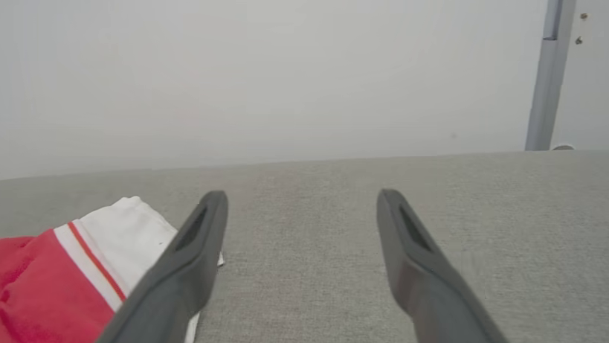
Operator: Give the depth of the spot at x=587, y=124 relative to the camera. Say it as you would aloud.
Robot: Twenty-five inches.
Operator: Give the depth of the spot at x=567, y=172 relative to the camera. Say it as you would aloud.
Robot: Sixteen inches.
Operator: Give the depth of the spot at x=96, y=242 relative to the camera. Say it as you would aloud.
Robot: Eleven inches.
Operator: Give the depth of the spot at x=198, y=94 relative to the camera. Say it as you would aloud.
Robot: Twenty-five inches.
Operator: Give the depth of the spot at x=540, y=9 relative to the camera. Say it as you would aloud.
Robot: Twenty inches.
